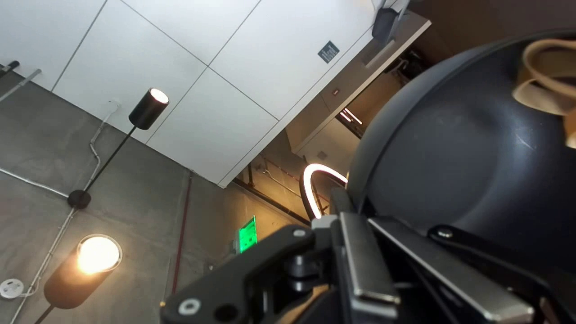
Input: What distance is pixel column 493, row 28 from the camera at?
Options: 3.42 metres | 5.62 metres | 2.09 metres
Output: 3.42 metres
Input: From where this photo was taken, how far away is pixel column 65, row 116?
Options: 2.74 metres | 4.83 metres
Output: 2.74 metres
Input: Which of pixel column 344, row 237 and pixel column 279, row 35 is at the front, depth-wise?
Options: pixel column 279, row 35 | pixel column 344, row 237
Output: pixel column 344, row 237
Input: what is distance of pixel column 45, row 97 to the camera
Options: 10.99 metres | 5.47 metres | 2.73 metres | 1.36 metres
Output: 2.73 metres
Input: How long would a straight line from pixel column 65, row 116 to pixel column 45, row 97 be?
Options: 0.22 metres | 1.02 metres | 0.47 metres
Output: 0.22 metres
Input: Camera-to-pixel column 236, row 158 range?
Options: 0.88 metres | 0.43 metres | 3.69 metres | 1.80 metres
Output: 3.69 metres
